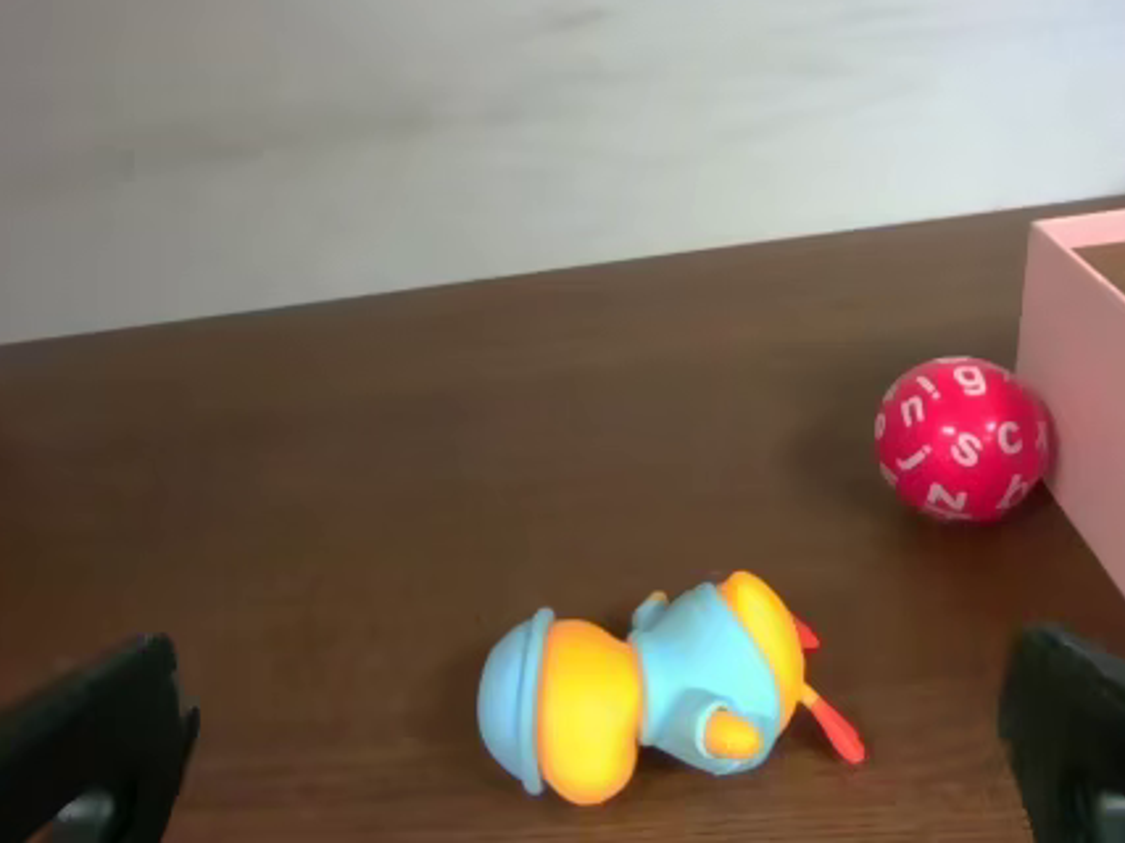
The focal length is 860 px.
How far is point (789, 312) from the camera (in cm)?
52.3
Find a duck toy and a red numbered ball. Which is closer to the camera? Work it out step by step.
Duck toy: pixel (691, 688), depth: about 24.9 cm
Red numbered ball: pixel (960, 417), depth: about 31.9 cm
Compare the depths: 24.9 < 31.9
Closer: duck toy
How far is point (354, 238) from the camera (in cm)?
63.8
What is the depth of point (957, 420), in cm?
31.9
